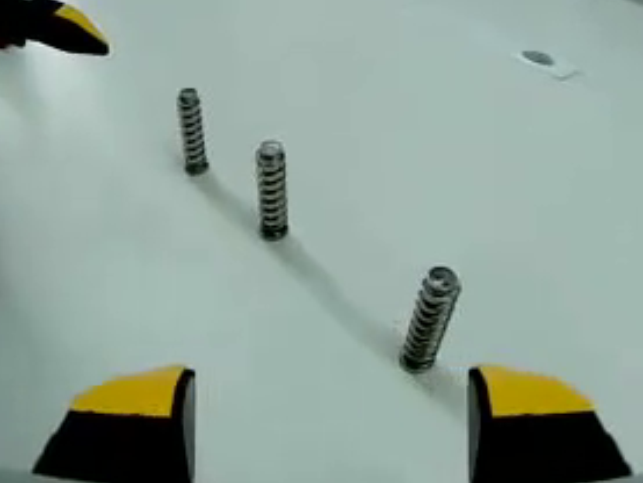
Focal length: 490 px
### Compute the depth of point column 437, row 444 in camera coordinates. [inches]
Roughly 7.5 in from the viewpoint.

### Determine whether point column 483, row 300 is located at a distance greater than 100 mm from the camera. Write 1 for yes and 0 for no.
1

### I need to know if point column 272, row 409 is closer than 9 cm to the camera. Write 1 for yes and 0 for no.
0

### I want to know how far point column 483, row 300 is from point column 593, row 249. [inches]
Just about 3.6 in.

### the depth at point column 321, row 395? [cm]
About 20.7 cm from the camera.

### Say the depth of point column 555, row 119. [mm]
The depth is 391 mm.

